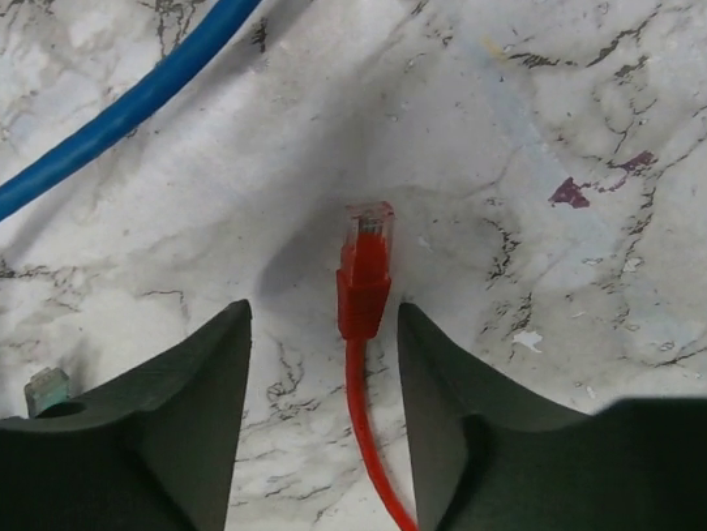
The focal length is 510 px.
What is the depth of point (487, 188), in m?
0.13
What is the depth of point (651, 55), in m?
0.11
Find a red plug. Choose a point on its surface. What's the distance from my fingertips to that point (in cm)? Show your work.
Where the fingertips would meet: pixel (324, 313), depth: about 14.9 cm
Red plug: pixel (364, 282), depth: about 13.9 cm
Ahead = object depth - fingertip depth = 13.9 - 14.9 = -1.0 cm
Right of the fingertips: about 1.1 cm
Down from the fingertips: about -1.0 cm
Total distance = sqrt(ahead^2 + right^2 + down^2) = sqrt((-1.0)^2 + 1.1^2 + (-1.0)^2) = 1.8 cm
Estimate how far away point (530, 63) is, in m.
0.12
